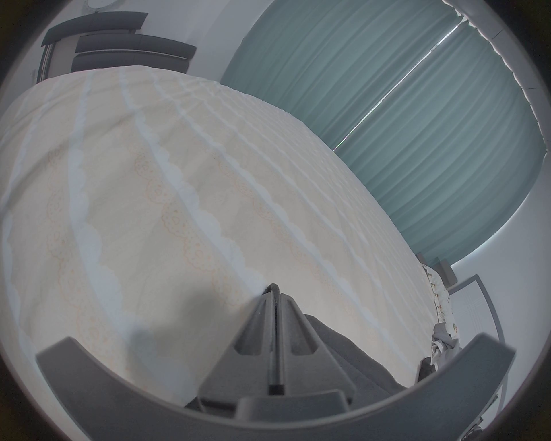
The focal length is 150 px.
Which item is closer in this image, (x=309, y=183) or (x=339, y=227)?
(x=339, y=227)

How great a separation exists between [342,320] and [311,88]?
1.60 metres

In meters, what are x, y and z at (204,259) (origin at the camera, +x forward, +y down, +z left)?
(0.092, 0.026, 0.047)

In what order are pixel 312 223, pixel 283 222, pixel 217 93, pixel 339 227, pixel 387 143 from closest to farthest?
pixel 283 222 → pixel 312 223 → pixel 339 227 → pixel 217 93 → pixel 387 143

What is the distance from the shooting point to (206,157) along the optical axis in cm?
15.1

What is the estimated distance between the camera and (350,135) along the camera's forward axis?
1.07 m

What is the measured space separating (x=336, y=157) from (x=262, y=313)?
958mm

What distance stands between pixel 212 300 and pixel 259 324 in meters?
0.04

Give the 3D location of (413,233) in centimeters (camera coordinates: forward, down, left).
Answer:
(109.8, 12.2, -130.7)

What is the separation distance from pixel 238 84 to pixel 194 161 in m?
1.97

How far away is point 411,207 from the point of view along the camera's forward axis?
1031 mm

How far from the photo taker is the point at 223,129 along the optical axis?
0.21 meters

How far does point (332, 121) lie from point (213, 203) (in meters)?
1.39

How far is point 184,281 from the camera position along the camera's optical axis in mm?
77

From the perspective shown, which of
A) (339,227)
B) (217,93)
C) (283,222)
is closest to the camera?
(283,222)

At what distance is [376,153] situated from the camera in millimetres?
1023

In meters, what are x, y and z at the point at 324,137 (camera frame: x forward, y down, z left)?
(1.177, -0.736, -0.437)

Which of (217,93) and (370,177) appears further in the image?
(370,177)

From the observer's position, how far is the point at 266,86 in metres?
1.22

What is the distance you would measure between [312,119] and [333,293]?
144.3cm

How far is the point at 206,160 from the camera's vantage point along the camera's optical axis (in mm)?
147

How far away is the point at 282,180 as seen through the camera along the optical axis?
0.22m

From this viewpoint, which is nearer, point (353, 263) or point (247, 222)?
point (247, 222)
